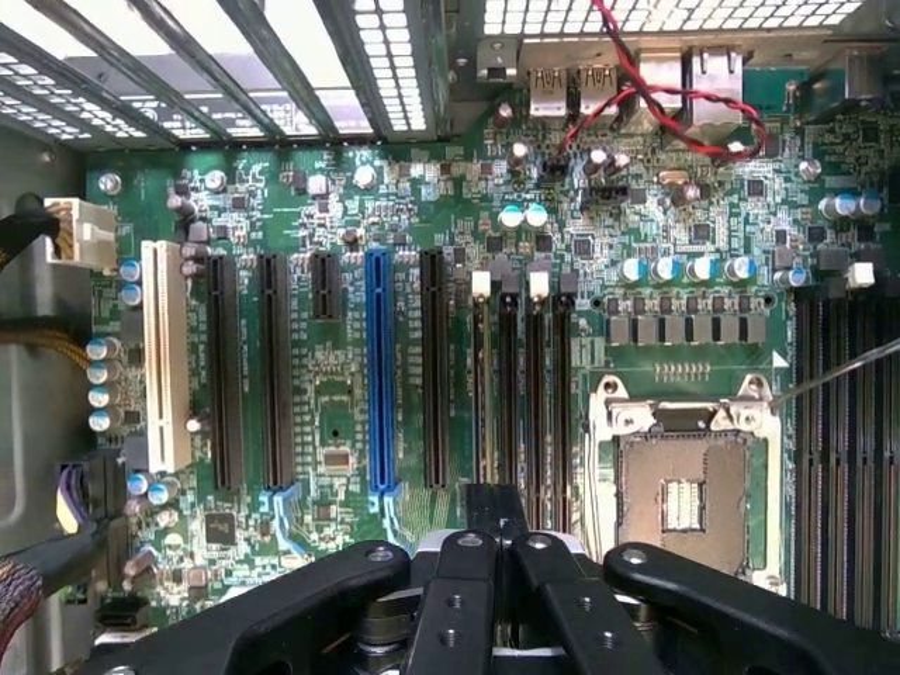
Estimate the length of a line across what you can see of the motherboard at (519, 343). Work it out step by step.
Real size ≈ 27.0 cm
Endpoints: (94, 365), (795, 330)
Size in the image = √((795 - 94)² + (365 - 330)²) = 702 px
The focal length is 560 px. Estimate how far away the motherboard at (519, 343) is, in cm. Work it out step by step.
Distance from the camera = focal length × real size / size in the image = 560 × 27.0 / 702 = 21.5 cm
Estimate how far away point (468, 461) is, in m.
0.217
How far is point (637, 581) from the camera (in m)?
0.098
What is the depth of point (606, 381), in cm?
21.4
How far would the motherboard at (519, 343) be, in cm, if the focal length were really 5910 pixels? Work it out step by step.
Distance from the camera = focal length × real size / size in the image = 5910 × 27.0 / 702 = 227.3 cm
